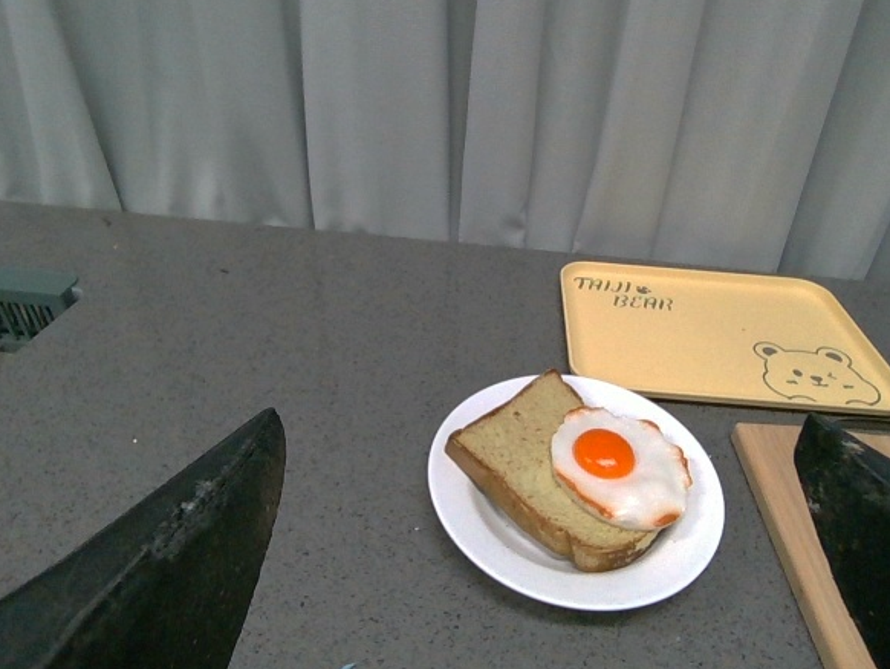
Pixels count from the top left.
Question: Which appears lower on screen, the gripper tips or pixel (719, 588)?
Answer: Pixel (719, 588).

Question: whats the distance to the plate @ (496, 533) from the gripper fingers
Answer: Approximately 318 mm.

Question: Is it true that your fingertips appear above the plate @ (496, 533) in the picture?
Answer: Yes.

